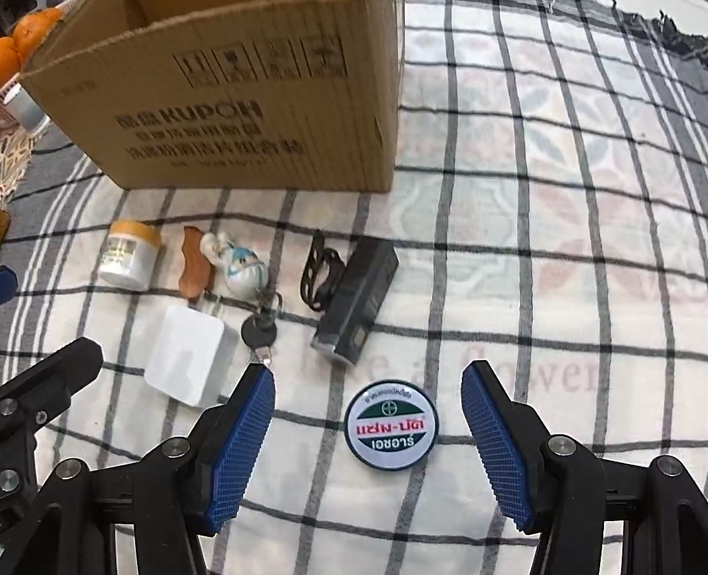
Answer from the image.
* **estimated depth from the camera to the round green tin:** 7.4 inches.
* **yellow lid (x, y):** (135, 231)
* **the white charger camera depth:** 8.2 inches.
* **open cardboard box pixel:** (247, 99)
